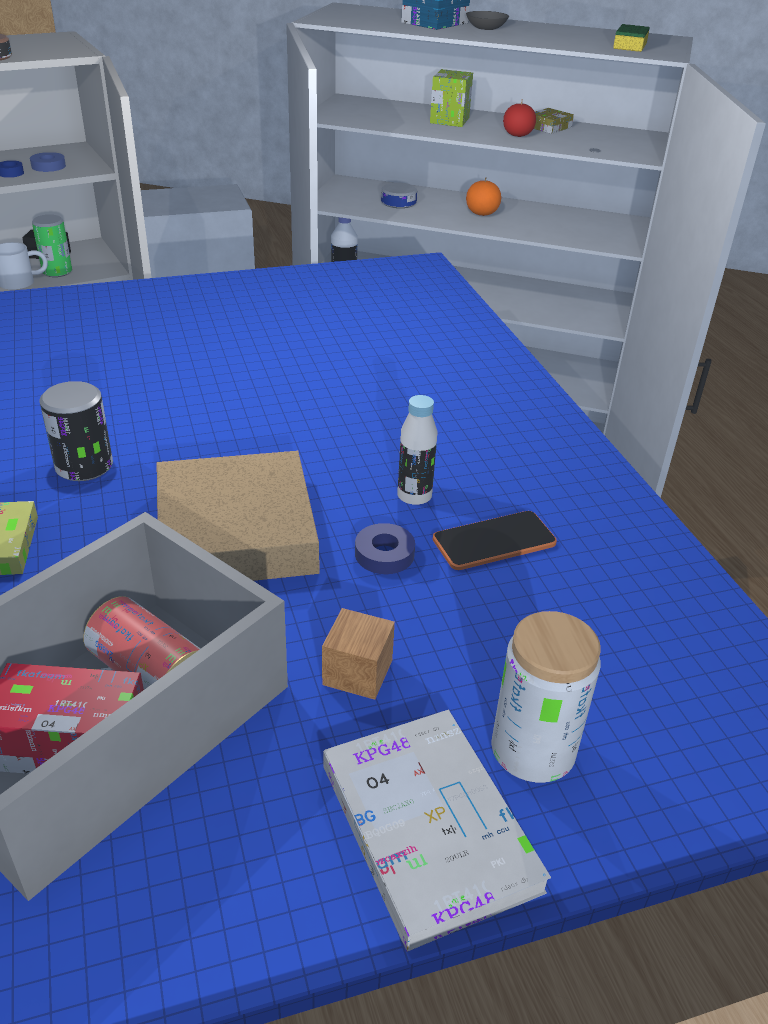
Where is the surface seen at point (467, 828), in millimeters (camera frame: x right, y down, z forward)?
(71, 269, 779)

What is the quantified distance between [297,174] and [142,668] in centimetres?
135.7

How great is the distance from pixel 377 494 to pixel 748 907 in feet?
2.950

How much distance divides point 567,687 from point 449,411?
661mm

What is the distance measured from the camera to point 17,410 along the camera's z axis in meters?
1.312

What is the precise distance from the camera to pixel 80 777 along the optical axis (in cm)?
72.5

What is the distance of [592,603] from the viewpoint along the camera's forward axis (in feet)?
3.412

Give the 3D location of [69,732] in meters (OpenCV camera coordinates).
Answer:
(-0.271, 0.190, 0.790)

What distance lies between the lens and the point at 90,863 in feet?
2.518

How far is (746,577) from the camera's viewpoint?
6.726 ft

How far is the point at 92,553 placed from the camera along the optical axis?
89.7cm

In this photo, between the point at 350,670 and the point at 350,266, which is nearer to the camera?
the point at 350,670

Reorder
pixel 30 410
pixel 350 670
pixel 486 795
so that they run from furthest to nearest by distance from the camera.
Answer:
pixel 30 410 → pixel 350 670 → pixel 486 795

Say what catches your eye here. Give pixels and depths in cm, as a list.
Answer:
- box [54,709]: 80.8 cm

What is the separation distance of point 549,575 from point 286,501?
323 millimetres

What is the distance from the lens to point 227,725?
0.867 m

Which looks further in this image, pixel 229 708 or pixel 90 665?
pixel 90 665

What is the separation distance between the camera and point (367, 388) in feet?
4.583
